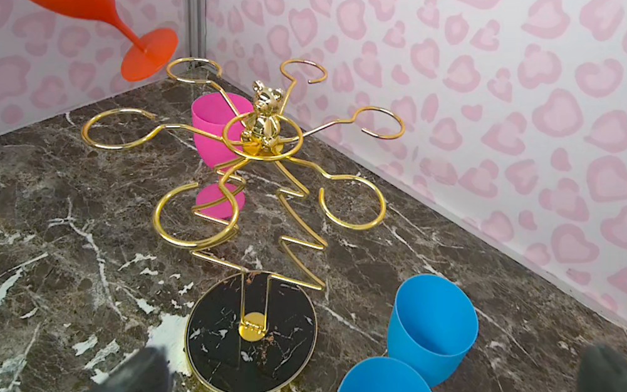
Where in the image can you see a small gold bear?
(262,117)
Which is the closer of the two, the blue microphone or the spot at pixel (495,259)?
Not in the image.
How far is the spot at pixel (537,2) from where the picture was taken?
0.536 metres.
